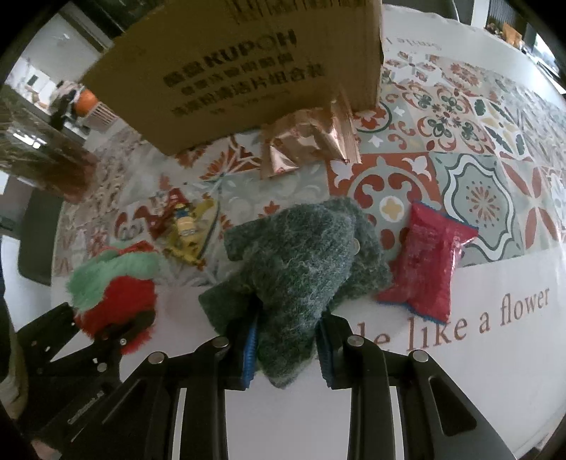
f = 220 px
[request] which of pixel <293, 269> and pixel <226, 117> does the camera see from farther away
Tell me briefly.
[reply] Pixel <226, 117> is the more distant one.
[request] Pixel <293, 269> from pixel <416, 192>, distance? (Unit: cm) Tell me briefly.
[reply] About 12.3 cm.
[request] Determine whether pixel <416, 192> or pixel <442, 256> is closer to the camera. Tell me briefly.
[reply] It looks like pixel <442, 256> is nearer.
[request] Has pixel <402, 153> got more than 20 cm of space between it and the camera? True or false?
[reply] false
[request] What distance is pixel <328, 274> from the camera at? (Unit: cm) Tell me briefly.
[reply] Estimated at 9.1 cm.
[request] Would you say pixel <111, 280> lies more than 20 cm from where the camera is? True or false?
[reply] false
